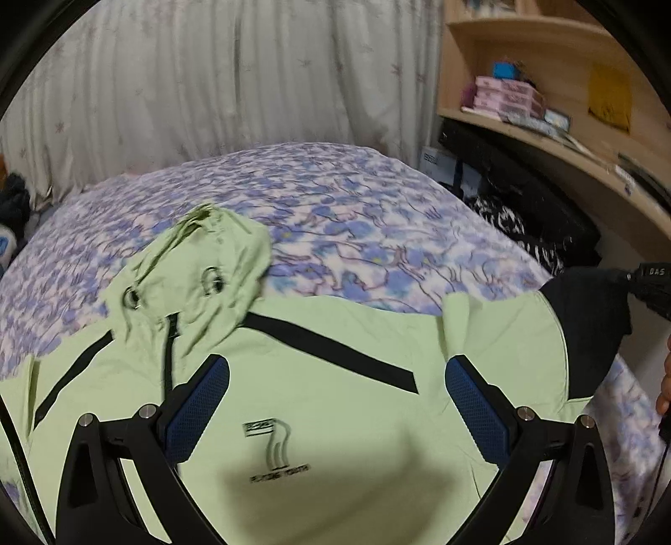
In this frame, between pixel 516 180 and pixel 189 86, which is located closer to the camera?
pixel 516 180

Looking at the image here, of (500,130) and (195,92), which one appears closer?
(500,130)

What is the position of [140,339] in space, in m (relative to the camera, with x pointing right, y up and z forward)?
(-0.229, -0.065, 0.239)

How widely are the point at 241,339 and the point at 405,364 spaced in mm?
175

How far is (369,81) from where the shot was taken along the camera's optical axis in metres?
0.813

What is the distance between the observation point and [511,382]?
0.227 m

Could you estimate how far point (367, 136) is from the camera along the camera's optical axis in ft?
3.361

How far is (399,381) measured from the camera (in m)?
0.236

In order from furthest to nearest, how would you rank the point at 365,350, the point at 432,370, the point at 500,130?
1. the point at 500,130
2. the point at 365,350
3. the point at 432,370

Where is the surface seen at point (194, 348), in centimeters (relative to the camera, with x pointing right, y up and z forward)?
(-15.3, -7.0, 24.7)

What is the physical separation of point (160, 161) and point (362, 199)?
39.52 inches

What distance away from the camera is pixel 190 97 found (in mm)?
750

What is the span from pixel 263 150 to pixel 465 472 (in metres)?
1.062

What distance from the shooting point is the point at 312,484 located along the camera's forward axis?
0.159m

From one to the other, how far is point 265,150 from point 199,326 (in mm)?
828

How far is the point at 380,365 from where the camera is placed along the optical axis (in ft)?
0.825

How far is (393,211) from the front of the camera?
1.692ft

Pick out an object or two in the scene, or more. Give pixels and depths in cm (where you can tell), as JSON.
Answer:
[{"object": "wooden shelf", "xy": [559, 145]}, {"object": "light green hooded jacket", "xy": [336, 411], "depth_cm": 21.2}, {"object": "purple floral cover", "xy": [336, 218], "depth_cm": 47.9}]
